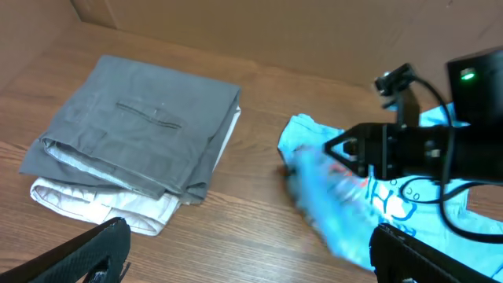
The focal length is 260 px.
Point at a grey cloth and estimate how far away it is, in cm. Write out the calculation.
Location: (134, 137)
Opposite edges: (57, 112), (219, 148)
Apparent size = √((219 - 57)² + (148 - 112)²) = 166 px
True size ≈ 27.3 cm
Distance from the camera = focal length × true size / apparent size = 260 × 27.3 / 166 = 42.8 cm
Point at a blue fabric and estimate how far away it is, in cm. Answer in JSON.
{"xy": [344, 231], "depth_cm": 44.4}
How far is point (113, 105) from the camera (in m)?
0.44
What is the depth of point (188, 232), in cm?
41.9
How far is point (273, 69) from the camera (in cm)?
65.6
